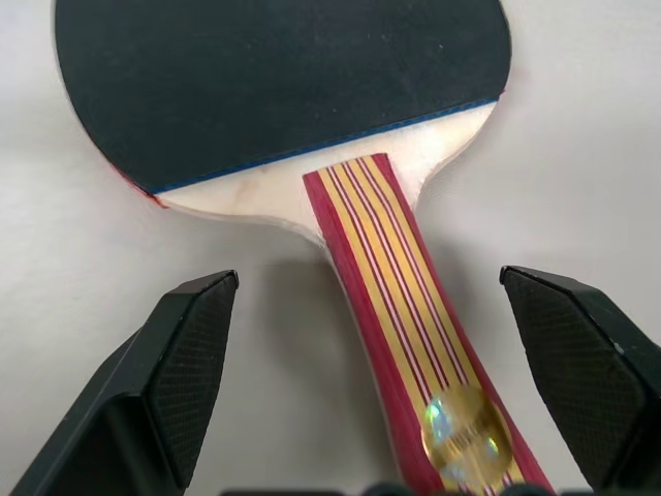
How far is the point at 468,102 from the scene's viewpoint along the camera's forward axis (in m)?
0.136

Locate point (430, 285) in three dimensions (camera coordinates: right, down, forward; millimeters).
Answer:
(26, 10, 102)

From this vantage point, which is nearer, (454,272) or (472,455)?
(472,455)

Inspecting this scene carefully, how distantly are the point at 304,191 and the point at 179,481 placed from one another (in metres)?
0.079

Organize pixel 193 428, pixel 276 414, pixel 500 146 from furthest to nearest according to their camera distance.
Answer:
pixel 500 146
pixel 276 414
pixel 193 428

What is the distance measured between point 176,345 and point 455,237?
9.8 centimetres

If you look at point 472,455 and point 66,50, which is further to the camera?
point 66,50

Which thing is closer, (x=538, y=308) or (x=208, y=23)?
(x=538, y=308)

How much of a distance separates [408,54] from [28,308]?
0.458 feet

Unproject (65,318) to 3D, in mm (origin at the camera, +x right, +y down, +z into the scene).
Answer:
(-71, 19, 110)

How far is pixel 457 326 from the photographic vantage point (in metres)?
0.097

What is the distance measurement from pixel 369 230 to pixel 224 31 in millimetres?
80

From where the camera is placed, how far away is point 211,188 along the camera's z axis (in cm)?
11.7

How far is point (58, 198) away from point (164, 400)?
8.8cm

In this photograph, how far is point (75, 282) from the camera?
113 mm

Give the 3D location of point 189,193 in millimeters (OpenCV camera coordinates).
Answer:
(-38, -15, 115)

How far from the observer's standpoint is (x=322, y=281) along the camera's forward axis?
124mm

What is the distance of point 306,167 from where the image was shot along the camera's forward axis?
0.122 metres

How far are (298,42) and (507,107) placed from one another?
81 millimetres

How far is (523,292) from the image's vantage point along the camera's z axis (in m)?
0.095

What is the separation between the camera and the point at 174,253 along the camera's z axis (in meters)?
0.121

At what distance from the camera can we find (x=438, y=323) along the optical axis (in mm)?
96

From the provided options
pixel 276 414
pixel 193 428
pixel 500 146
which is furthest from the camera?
pixel 500 146
